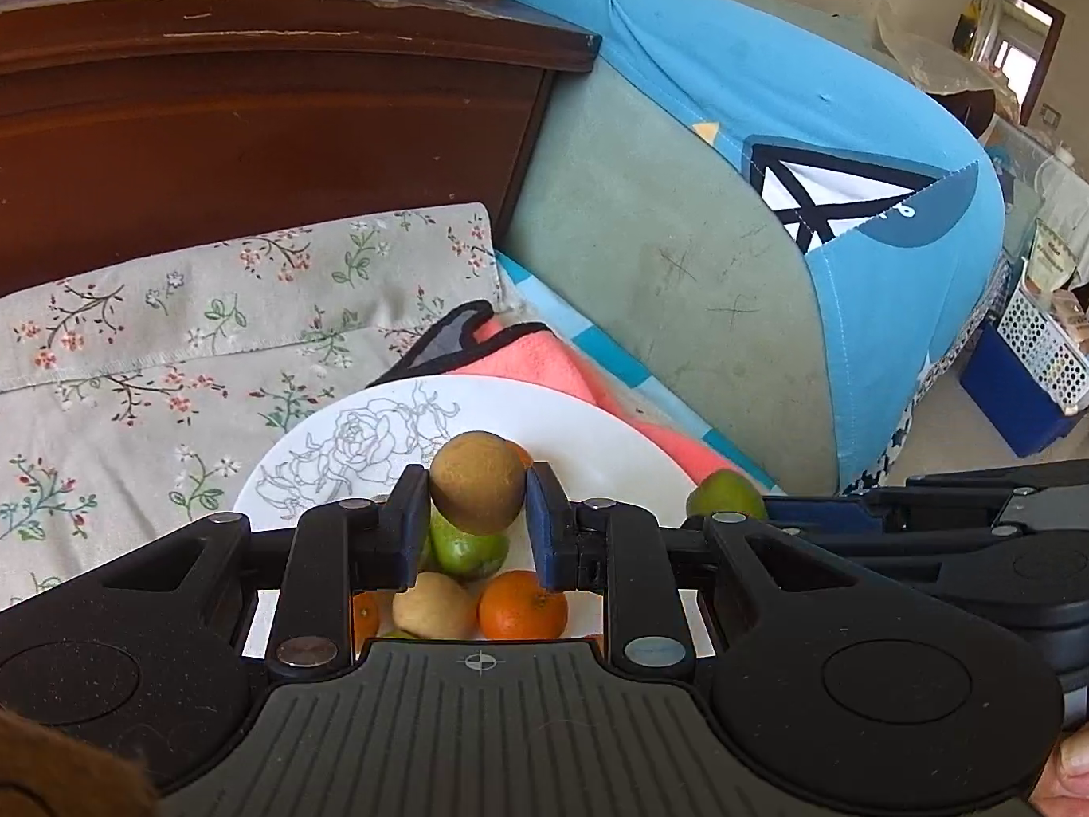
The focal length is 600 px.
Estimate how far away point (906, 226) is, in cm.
24.4
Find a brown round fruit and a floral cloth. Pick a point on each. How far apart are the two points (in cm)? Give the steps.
Brown round fruit: at (477, 482), depth ~ 13.8 cm
Floral cloth: at (83, 374), depth ~ 24.7 cm
Gap in the image plane ~ 19.8 cm
Depth gap = 24.7 - 13.8 = 10.9 cm
Straight-line distance = sqrt(gap in the image plane**2 + depth gap**2) = sqrt(19.8**2 + 10.9**2) = 22.6 cm
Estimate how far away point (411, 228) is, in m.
0.373
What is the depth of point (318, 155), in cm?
32.1
